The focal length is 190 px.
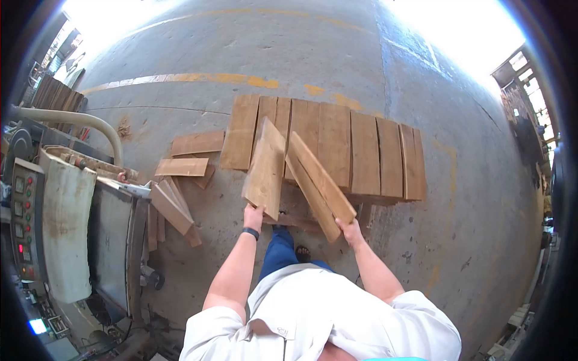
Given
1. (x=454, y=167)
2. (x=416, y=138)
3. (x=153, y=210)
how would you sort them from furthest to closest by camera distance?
(x=454, y=167)
(x=153, y=210)
(x=416, y=138)

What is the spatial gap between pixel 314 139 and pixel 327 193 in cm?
44.2

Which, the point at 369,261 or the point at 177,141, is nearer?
the point at 369,261

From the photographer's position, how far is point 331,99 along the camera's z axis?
1.638m

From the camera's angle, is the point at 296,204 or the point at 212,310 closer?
the point at 212,310

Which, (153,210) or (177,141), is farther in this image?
(177,141)

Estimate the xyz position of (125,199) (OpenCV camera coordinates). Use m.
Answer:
(-0.728, 0.043, 0.618)

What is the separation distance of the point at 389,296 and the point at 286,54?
224.6 cm

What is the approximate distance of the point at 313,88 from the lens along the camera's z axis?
1.624 m

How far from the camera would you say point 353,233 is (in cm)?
59.4

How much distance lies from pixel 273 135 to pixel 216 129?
86.4 centimetres

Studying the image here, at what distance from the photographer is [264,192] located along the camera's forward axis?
678mm

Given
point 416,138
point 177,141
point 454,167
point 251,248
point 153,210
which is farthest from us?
point 454,167

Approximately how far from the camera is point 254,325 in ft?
0.729

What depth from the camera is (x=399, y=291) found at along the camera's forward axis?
1.266ft

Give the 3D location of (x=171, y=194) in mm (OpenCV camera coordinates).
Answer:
(-927, 36, 1326)

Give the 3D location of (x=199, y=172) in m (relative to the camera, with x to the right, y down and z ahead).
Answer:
(-0.686, -0.148, 1.393)

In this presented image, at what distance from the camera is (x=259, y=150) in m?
0.746

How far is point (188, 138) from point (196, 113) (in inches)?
11.71

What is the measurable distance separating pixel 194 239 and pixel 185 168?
23.68 inches

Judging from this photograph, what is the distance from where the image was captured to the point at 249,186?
628mm

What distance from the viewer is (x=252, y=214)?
1.920 ft

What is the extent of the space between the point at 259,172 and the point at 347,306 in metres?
0.540
